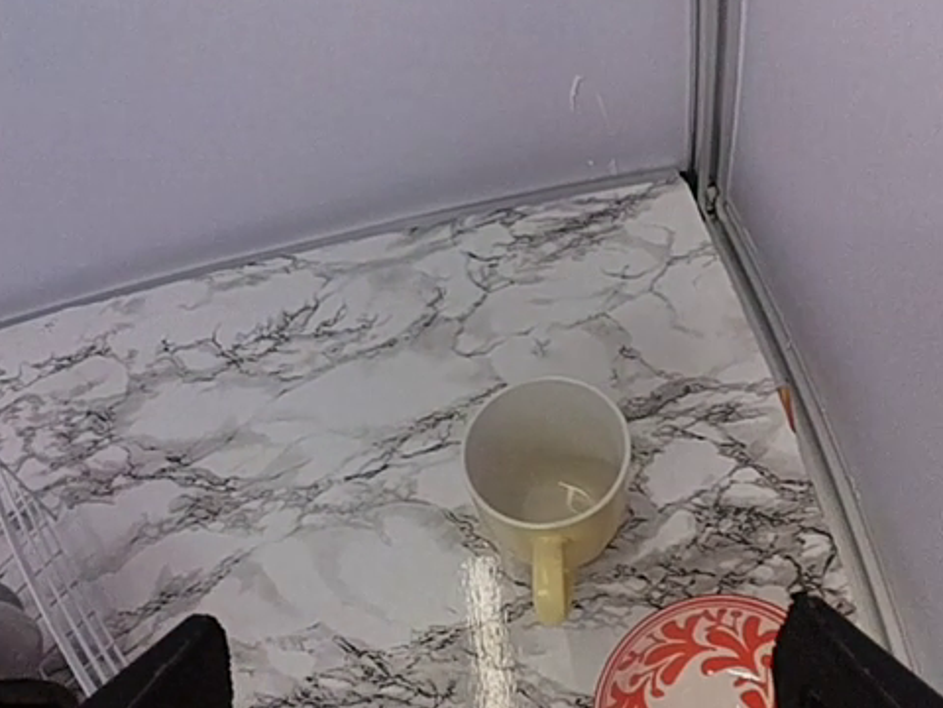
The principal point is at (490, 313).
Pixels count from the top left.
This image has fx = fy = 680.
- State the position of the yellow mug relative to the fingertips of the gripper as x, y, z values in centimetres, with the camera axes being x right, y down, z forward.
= (3.1, 1.7, 26.9)
